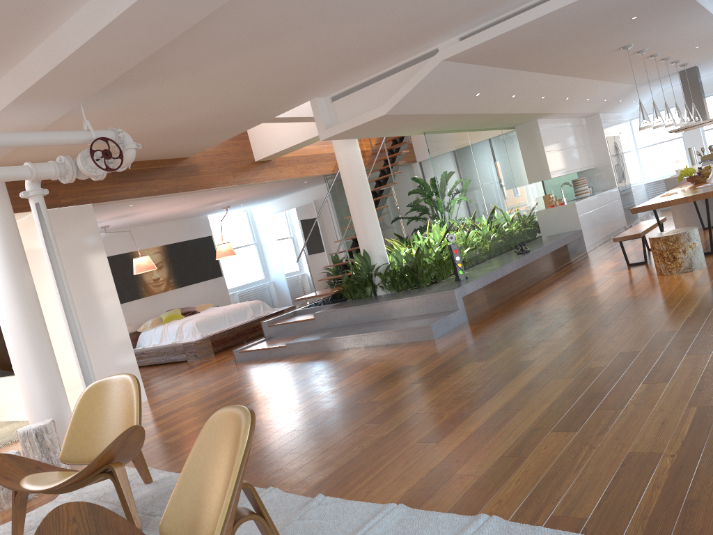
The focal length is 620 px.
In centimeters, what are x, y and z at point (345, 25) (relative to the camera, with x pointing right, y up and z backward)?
(-8, 178, -454)

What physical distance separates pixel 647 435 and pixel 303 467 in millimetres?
1813

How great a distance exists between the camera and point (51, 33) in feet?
11.9

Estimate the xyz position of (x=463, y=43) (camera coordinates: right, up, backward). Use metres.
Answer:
(0.94, 1.97, -5.43)

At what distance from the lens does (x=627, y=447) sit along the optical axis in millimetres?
2703

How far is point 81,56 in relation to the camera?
3.64 meters

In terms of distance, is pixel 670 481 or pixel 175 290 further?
pixel 175 290

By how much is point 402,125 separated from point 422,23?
2.05 meters

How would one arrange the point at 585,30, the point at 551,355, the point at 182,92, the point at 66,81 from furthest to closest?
1. the point at 585,30
2. the point at 182,92
3. the point at 551,355
4. the point at 66,81

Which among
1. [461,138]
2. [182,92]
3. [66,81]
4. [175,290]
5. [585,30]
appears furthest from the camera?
[175,290]

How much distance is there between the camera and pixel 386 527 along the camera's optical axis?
8.32 feet

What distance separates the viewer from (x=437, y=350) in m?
5.59

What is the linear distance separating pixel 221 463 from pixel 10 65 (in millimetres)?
3209

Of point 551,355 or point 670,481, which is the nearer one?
point 670,481

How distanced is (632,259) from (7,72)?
7.07 m

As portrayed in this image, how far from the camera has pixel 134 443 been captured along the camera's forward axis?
3329 mm

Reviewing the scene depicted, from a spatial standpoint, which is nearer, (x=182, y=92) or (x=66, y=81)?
(x=66, y=81)

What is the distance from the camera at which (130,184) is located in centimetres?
721

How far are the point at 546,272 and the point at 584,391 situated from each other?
542 centimetres

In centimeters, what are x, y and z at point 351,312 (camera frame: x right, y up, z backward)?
(-5, -54, -748)

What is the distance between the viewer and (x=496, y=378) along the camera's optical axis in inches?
167

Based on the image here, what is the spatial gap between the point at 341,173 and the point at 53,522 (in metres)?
6.26

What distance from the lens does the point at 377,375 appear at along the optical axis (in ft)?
17.2
